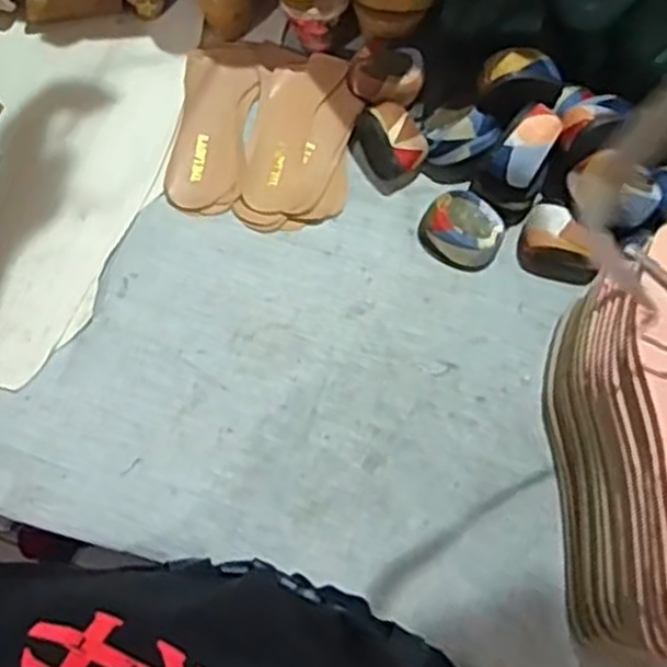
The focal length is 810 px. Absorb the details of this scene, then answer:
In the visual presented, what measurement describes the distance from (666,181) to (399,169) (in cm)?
19.8

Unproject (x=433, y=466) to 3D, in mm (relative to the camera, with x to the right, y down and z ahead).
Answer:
(66, 91, 630)

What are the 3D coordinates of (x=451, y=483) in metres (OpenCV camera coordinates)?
(0.078, 0.102, 0.626)

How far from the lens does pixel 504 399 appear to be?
2.131ft

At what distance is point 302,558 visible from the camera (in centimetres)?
58.9

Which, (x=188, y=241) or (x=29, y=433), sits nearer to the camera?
(x=29, y=433)

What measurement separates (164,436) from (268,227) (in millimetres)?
193

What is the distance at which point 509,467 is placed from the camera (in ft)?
2.081

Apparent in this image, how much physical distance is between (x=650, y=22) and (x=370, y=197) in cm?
24.4

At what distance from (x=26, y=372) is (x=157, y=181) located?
0.194m

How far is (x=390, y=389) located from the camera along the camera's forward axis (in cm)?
64.3

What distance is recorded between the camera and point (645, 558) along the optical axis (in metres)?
0.510

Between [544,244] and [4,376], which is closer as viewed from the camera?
[4,376]

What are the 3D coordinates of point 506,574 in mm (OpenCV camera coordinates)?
(109, 157, 608)

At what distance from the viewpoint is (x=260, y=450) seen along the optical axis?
61.6 centimetres

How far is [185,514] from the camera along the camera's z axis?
1.920 feet

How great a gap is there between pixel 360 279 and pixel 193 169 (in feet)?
0.557

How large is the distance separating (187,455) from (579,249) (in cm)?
33.4

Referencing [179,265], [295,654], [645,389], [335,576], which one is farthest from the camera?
[179,265]

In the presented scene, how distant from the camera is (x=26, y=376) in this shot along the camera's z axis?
1.987 feet

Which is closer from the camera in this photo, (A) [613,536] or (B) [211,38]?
(A) [613,536]

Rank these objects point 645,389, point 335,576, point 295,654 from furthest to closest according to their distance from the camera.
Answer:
point 335,576
point 645,389
point 295,654

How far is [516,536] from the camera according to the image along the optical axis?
0.619 m
